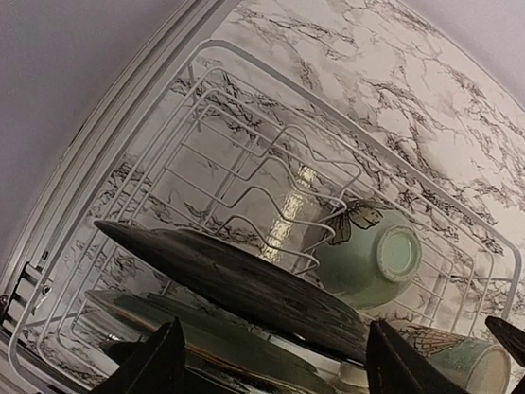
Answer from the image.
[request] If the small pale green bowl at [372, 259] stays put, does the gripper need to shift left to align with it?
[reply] no
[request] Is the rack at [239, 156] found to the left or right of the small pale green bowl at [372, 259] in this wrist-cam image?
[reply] left
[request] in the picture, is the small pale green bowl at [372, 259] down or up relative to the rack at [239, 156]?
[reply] down
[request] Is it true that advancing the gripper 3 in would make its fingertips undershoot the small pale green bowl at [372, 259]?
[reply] yes
